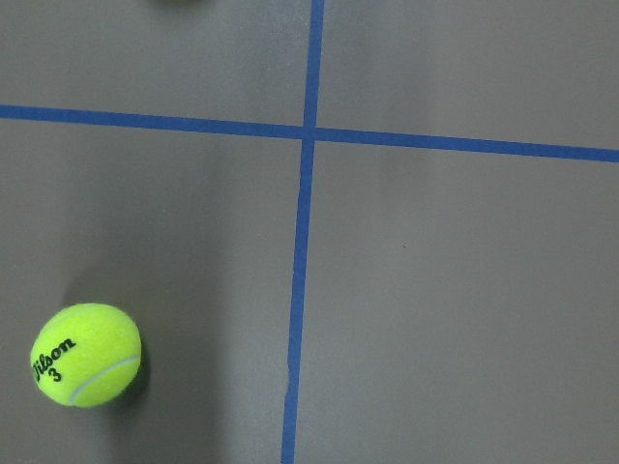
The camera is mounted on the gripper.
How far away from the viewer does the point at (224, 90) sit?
The estimated depth of the point at (224, 90) from the camera is 34.6 centimetres.
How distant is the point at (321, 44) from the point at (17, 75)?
The segment joining the point at (17, 75) and the point at (321, 44) has a length of 23.3 centimetres.
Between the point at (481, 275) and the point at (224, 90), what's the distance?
As the crow flies, the point at (481, 275) to the point at (224, 90) is 25.0 centimetres.
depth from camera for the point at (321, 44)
Relative to the camera, the point at (321, 44) sits at a depth of 34.9 centimetres.
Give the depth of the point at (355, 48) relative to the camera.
Seen from the camera, the point at (355, 48) lies at a depth of 35.0 centimetres.
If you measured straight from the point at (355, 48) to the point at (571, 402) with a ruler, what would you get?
In the real scene, the point at (355, 48) and the point at (571, 402) are separated by 33.7 centimetres, point to point.
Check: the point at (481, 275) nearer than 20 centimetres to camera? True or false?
false
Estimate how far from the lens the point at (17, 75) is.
The camera is separated from the point at (17, 75) by 33.7 centimetres.
